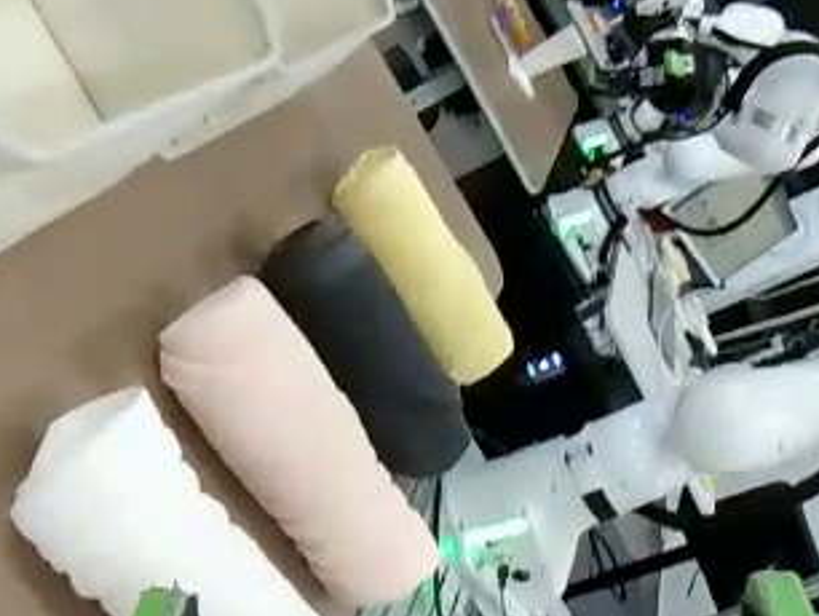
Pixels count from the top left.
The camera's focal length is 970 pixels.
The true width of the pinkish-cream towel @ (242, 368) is 7.6 cm.
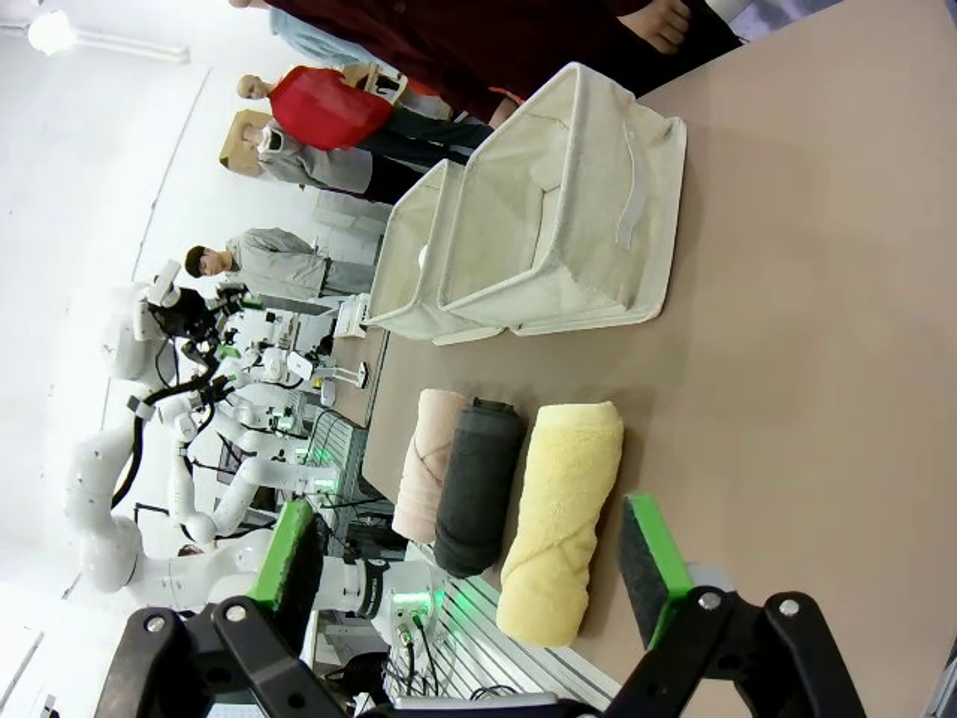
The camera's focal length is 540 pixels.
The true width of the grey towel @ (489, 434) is 7.3 cm.
